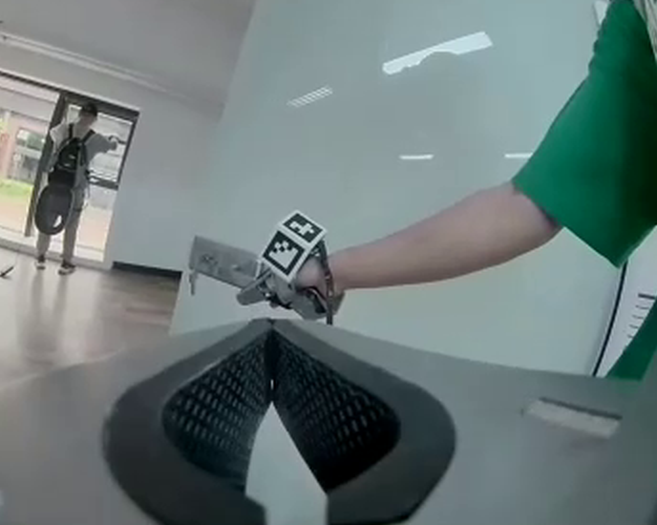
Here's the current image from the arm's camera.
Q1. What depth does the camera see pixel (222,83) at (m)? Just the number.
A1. 2.61

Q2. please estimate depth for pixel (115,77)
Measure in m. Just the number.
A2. 2.06

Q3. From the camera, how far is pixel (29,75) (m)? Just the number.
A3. 1.54

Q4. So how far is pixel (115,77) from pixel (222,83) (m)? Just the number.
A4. 1.22

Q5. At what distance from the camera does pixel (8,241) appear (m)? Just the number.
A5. 1.92

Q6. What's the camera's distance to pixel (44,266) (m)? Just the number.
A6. 2.07

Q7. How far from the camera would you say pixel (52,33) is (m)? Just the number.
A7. 1.41

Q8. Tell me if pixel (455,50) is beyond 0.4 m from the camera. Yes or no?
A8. Yes

